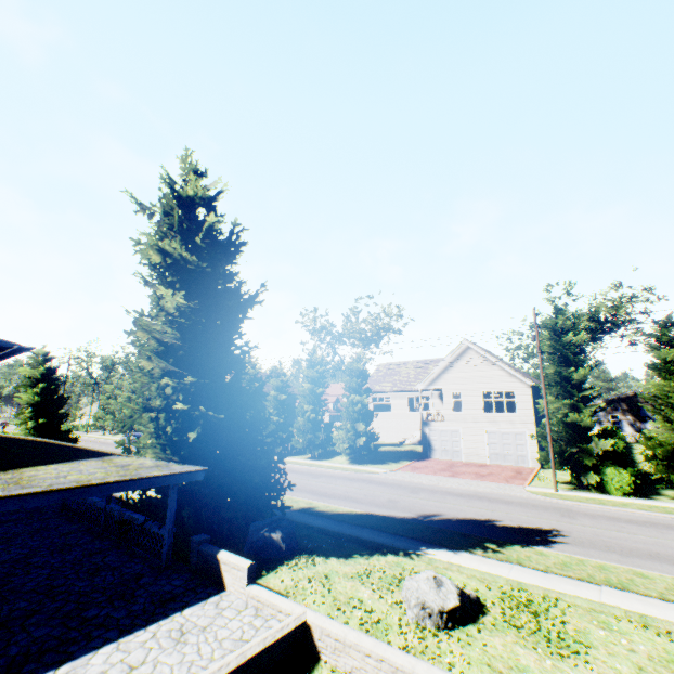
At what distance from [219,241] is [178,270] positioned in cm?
202

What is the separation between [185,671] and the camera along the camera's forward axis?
6.64 m

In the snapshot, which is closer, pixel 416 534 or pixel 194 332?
pixel 194 332

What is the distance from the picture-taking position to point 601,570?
10840 mm

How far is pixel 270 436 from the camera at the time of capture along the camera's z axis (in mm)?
15379

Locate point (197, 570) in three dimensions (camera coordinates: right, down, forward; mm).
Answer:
(-4217, 7076, 10537)

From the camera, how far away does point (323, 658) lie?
752 centimetres

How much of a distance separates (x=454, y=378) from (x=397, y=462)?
9.69 m

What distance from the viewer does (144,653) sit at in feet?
23.3

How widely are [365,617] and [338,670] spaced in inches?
63.1

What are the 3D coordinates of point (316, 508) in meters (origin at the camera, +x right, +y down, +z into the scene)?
(-1.01, 8.63, 17.46)

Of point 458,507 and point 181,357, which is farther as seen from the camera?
point 458,507

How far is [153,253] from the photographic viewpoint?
12491 mm

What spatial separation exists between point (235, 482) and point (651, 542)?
16.2 m

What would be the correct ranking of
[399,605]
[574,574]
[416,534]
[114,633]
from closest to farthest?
1. [114,633]
2. [399,605]
3. [574,574]
4. [416,534]

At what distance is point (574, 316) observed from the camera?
1633 inches

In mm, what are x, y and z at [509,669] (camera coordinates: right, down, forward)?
(3471, 6682, 7037)

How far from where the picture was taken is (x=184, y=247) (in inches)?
476

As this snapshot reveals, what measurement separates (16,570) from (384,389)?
36.8 metres

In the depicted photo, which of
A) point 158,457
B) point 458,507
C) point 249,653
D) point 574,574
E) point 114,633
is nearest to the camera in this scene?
point 249,653

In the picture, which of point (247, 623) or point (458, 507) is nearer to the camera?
point (247, 623)

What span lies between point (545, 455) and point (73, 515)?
28.2 m

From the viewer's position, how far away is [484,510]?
1765 cm
